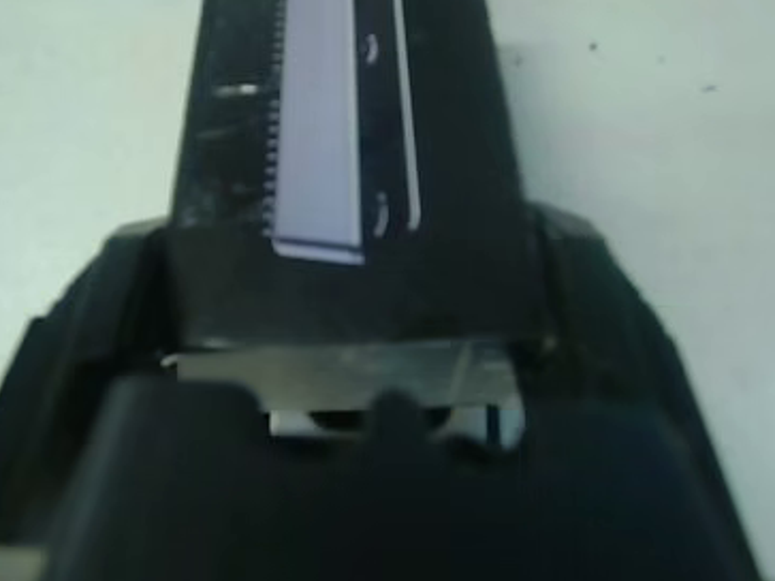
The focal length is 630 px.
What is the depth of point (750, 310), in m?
0.153
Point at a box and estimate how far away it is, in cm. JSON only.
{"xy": [351, 199], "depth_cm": 9.7}
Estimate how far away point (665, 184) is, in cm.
16.7
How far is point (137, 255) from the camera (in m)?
0.091
